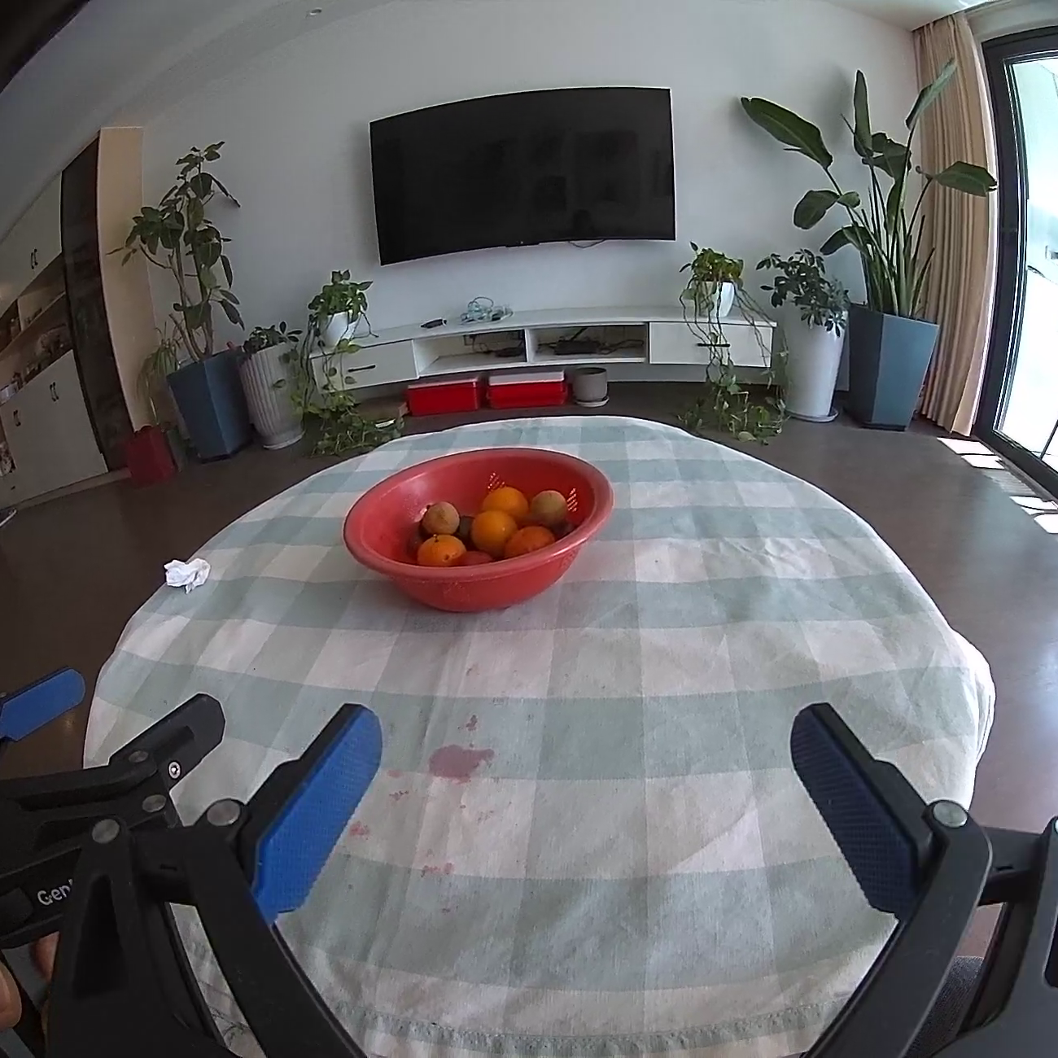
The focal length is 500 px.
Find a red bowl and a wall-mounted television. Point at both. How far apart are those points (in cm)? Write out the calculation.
Red bowl: at (381, 519), depth ≈ 37.1 cm
Wall-mounted television: at (562, 163), depth ≈ 163.8 cm
Gap in the image plane ≈ 170.1 cm
Depth gap = 163.8 - 37.1 = 126.7 cm
Distance = √(gap in the image plane² + depth gap²) = √(170.1² + 126.7²) = 212.1 cm
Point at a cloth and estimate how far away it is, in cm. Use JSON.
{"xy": [584, 854], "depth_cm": 19.7}
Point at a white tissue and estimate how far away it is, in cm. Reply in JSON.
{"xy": [182, 574], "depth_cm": 35.5}
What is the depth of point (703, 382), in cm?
232.3
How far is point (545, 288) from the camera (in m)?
2.053
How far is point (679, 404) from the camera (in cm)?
210.7
